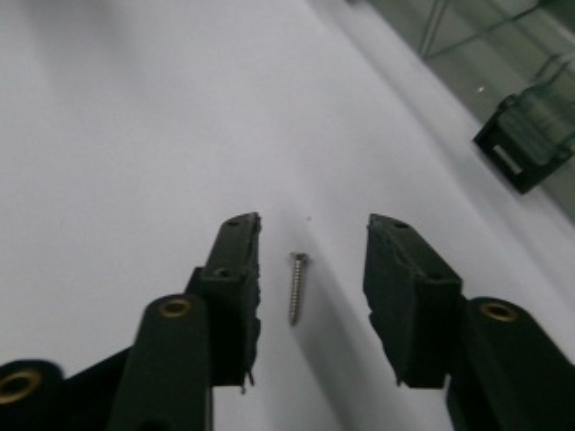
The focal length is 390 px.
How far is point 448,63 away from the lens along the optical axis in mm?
156

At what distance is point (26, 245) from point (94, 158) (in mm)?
43

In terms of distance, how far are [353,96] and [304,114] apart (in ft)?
0.073

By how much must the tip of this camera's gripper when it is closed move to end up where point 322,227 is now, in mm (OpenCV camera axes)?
(8, -2, 32)

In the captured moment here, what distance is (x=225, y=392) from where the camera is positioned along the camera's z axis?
0.410 feet

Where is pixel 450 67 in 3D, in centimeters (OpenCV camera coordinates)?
(6.4, -5.9, 15.6)

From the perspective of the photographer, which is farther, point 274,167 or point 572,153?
point 274,167

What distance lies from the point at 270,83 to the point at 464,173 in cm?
8.9

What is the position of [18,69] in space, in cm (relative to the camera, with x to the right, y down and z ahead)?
(-13.1, -7.2, 18.5)

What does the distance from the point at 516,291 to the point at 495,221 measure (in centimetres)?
2.5

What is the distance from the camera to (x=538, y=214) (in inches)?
5.60

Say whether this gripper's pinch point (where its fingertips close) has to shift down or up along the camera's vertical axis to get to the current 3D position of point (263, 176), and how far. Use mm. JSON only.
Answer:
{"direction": "up", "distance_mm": 22}

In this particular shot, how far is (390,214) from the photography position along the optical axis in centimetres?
14.5

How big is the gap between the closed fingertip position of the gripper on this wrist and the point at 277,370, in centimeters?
4.7

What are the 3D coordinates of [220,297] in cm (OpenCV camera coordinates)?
(-1.2, 1.5, 7.0)

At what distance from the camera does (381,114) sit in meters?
0.163

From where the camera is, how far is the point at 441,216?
0.144 meters

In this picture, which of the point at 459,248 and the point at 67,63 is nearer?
the point at 459,248

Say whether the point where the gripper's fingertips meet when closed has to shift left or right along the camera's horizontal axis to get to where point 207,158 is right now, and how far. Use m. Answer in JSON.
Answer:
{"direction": "left", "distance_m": 0.038}

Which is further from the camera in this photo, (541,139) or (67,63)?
(67,63)

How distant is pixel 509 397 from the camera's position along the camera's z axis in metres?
0.051

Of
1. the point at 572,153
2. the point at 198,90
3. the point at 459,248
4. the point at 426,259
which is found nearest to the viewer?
the point at 426,259

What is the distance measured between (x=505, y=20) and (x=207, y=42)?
0.124 metres

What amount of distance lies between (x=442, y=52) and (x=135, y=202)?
13.5cm

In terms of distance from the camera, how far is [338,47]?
7.00 inches

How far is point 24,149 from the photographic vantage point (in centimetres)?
16.7

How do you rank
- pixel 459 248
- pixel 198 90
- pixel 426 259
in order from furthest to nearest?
pixel 198 90, pixel 459 248, pixel 426 259
